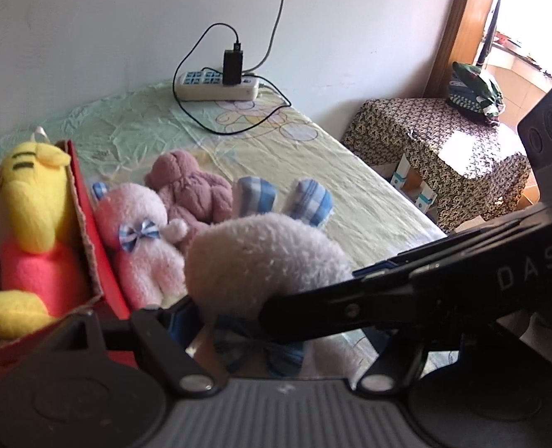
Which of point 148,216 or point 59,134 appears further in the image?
point 59,134

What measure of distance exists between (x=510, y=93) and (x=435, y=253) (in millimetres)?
2573

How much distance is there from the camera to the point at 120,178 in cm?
39.3

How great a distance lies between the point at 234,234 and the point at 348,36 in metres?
0.929

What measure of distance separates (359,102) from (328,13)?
0.385 m

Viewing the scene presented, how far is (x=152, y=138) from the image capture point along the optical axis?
46.8cm

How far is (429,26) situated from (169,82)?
1.006 meters

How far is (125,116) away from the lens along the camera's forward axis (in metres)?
0.514

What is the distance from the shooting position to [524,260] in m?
0.058

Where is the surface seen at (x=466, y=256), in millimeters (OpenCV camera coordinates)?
(47, 8, 65)

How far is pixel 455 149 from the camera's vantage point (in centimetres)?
83.5

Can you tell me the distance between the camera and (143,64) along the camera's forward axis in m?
0.573

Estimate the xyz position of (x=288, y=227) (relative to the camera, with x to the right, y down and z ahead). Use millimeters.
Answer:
(5, 1, 124)

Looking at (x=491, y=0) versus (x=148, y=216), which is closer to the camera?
(x=148, y=216)

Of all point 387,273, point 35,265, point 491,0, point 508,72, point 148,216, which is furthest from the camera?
point 508,72

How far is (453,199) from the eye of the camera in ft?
2.437

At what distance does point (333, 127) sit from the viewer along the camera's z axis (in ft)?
3.468

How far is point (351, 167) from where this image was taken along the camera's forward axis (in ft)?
1.511

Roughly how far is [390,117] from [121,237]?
899 mm

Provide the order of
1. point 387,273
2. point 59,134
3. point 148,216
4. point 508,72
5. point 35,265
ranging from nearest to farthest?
1. point 387,273
2. point 35,265
3. point 148,216
4. point 59,134
5. point 508,72

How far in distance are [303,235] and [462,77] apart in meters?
1.325

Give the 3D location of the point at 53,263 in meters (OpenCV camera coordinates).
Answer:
(-0.140, 0.026, 0.157)

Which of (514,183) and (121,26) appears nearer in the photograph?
(121,26)
